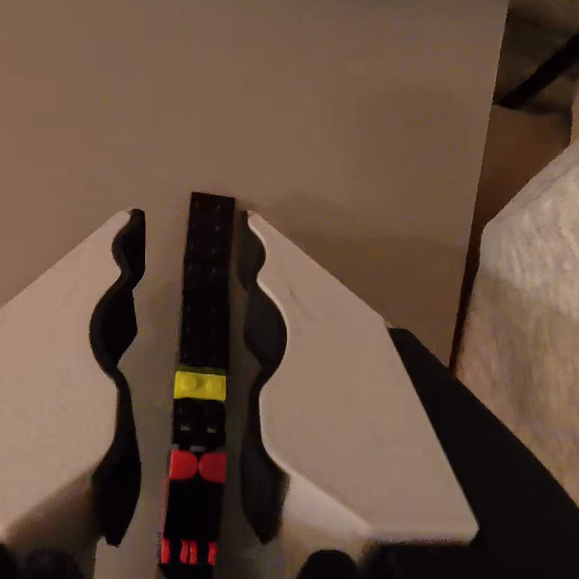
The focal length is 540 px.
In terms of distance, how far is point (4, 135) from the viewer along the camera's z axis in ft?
0.59

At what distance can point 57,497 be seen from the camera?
0.06 m

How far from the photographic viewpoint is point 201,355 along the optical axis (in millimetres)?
166

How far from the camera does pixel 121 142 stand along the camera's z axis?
7.60 inches

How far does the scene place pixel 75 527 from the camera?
6.5 cm

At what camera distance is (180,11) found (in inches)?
8.54

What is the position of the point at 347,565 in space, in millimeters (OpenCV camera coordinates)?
(6, 30, 62)

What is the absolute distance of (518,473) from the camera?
0.08m

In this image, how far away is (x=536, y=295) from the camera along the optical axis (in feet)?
0.64

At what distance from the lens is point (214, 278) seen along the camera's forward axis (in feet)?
0.59
